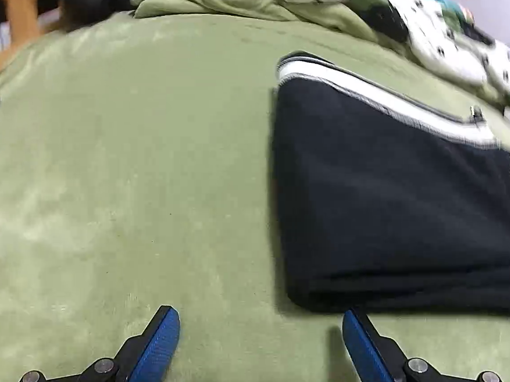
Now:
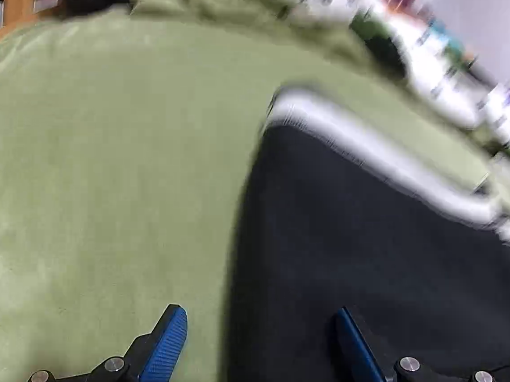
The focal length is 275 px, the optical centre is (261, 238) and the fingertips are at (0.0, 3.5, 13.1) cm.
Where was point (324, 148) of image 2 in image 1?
[329, 89]
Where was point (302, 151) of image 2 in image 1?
[312, 96]
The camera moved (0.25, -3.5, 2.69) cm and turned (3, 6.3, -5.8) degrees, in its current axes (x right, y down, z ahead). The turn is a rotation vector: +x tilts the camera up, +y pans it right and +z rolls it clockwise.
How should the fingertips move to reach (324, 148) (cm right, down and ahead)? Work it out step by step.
Same point in image 1: (329, 89)
Lens distortion: too large to triangulate
Depth by eye ≈ 20.8 cm
Right of the camera ≈ 5.0 cm
Down from the camera ≈ -7.2 cm
From the fingertips = (right, down, depth) - fingertips = (5.0, -7.2, 20.8) - (0.0, 3.5, 13.1) = (5.0, -10.7, 7.7) cm
Between the fingers? no
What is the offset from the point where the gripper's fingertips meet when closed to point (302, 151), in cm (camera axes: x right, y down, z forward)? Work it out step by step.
Same point in image 1: (312, 96)
Lens distortion: too large to triangulate
Depth by eye ≈ 19.8 cm
Right of the camera ≈ 3.1 cm
Down from the camera ≈ -6.5 cm
From the fingertips = (right, down, depth) - fingertips = (3.1, -6.5, 19.8) - (0.0, 3.5, 13.1) = (3.1, -10.0, 6.7) cm
Between the fingers? no
